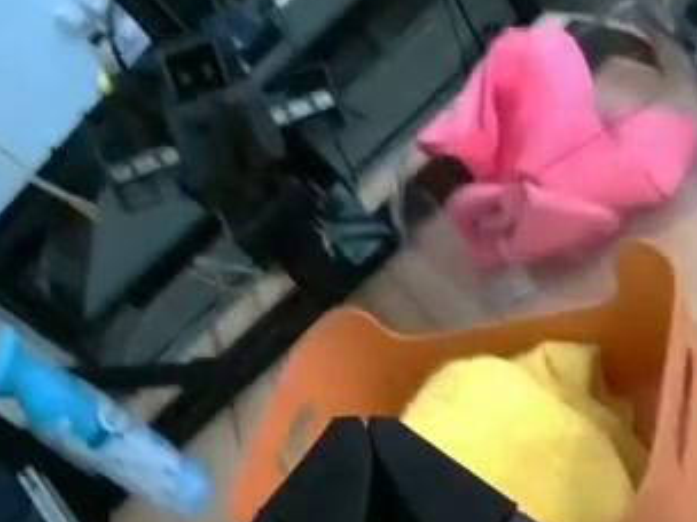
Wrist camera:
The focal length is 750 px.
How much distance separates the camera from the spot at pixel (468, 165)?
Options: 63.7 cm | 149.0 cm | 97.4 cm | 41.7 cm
63.7 cm
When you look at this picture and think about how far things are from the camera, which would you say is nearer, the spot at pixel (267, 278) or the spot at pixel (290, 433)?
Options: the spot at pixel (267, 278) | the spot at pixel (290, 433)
the spot at pixel (290, 433)
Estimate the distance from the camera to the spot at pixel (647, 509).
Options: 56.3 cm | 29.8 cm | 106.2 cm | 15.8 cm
29.8 cm
